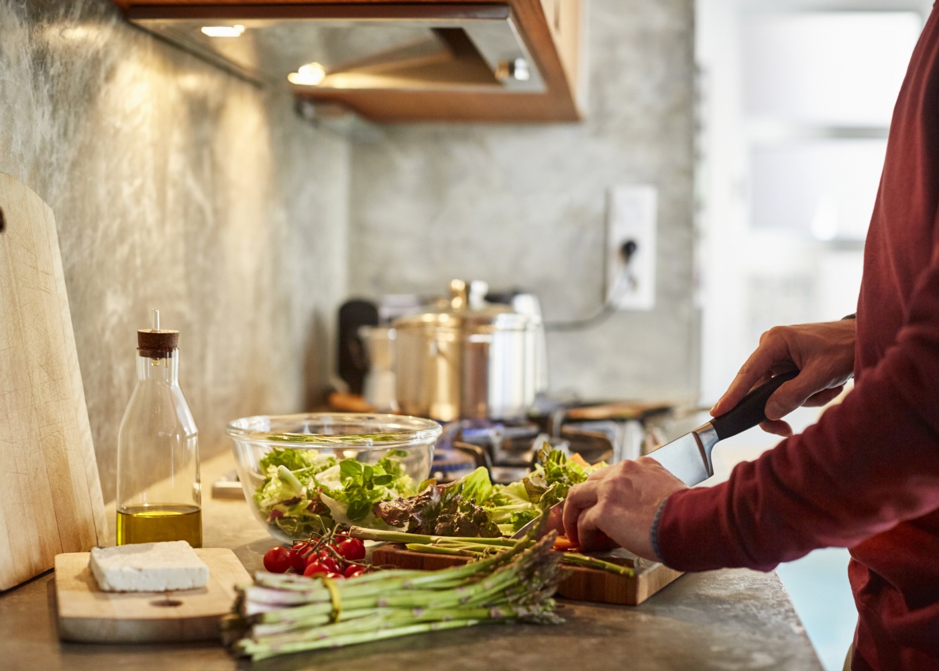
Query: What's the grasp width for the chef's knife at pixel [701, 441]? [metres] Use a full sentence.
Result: To grasp the chef's knife at pixel [701, 441], the gripper must open about 0.04 meters.
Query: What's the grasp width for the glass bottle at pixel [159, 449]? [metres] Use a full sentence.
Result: To grasp the glass bottle at pixel [159, 449], the gripper must open about 0.07 meters.
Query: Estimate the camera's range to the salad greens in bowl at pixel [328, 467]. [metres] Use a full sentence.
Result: The distance from the camera to the salad greens in bowl at pixel [328, 467] is 1.44 meters.
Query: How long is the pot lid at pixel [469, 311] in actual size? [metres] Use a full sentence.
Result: Physically, the pot lid at pixel [469, 311] is about 0.19 meters in length.
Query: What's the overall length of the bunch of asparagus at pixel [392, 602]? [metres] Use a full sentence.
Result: Measured along its longest side, the bunch of asparagus at pixel [392, 602] is about 0.26 meters.
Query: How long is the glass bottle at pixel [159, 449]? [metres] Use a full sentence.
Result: The length of the glass bottle at pixel [159, 449] is about 0.20 meters.
